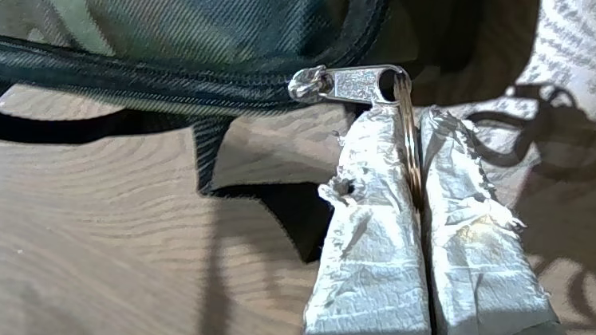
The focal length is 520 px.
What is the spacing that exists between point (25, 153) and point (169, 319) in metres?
0.200

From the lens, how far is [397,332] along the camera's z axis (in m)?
0.071

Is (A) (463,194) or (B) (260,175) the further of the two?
(B) (260,175)

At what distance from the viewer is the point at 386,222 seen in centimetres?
8.5

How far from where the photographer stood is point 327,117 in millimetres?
332

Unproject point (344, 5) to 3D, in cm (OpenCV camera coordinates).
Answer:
(1.4, -4.7, 14.8)

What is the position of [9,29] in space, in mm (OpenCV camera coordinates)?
(-105, -51, 204)

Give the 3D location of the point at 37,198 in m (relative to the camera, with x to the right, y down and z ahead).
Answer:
(-0.229, 0.027, 0.493)

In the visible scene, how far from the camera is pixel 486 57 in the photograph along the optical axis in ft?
0.908

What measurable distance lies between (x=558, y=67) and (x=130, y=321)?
39.1 cm

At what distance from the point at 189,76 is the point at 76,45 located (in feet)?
0.155

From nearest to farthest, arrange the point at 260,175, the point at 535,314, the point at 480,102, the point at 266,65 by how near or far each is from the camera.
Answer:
the point at 535,314, the point at 266,65, the point at 480,102, the point at 260,175

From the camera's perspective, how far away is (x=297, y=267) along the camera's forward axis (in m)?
0.364

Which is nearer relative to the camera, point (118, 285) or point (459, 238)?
point (459, 238)

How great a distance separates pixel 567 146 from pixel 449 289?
22.5cm

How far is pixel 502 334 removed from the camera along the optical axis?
6.9 cm

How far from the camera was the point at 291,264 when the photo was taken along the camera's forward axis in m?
0.366

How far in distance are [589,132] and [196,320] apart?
1.040ft

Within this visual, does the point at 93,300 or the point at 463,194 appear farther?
the point at 93,300

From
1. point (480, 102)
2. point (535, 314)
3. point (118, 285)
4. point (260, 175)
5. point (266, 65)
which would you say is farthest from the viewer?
point (118, 285)

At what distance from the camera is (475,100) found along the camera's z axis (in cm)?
28.4

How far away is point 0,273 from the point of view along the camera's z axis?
0.546m
